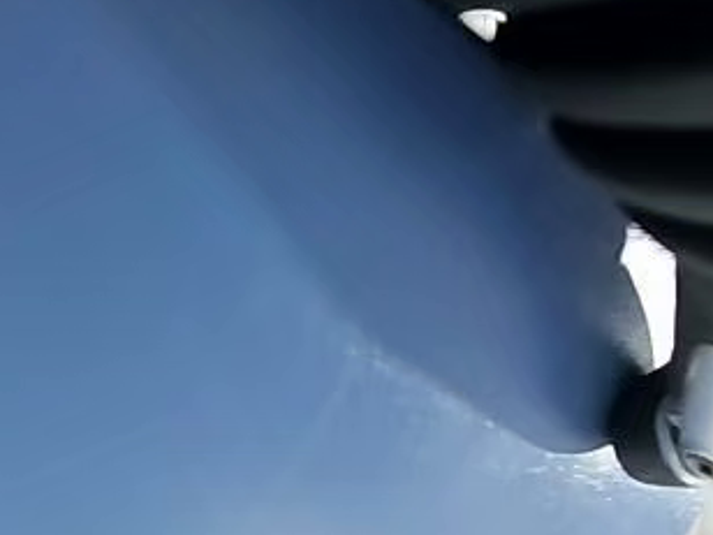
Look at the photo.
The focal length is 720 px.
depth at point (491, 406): 9.5 centimeters.
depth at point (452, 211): 8.3 centimeters.
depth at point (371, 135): 7.5 centimeters.
